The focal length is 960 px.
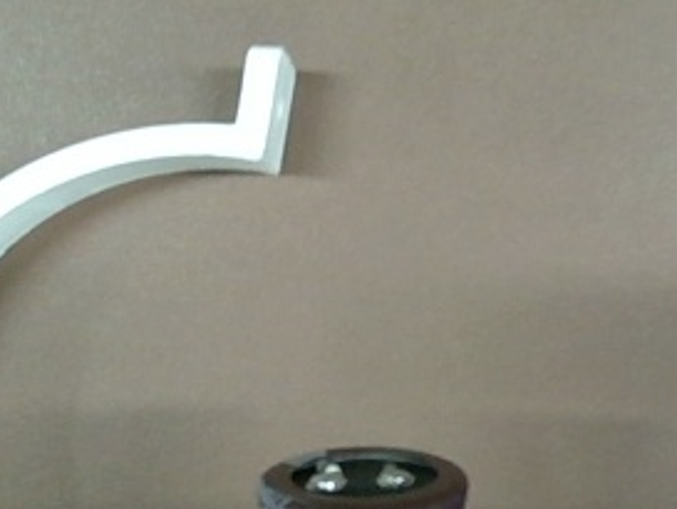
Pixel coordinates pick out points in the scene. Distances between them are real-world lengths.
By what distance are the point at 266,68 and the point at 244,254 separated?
0.157ft

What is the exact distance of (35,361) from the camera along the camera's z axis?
0.791 ft

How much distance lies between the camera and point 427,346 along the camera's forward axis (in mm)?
235

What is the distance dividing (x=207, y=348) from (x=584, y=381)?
0.306ft

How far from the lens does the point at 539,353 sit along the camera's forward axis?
23.4 cm

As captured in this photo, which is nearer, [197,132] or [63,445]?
[197,132]

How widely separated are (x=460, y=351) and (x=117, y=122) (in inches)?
3.91

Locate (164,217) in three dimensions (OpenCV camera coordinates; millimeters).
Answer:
(-41, -9, 238)

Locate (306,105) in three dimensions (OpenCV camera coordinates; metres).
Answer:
(-0.007, -0.035, 0.235)

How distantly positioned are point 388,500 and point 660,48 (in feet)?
0.49

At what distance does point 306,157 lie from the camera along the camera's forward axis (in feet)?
0.77

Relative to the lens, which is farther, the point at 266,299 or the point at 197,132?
the point at 266,299

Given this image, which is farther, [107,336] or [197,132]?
[107,336]

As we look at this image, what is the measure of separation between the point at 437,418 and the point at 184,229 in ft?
0.25

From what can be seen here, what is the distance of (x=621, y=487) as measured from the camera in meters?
0.23

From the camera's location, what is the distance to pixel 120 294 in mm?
239

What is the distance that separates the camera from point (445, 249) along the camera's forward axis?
23.4 cm

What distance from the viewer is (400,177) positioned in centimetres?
23.4

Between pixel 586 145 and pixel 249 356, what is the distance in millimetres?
97

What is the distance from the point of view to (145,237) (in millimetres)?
239

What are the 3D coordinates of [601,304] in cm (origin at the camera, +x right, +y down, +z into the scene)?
(6.5, 1.2, 23.2)
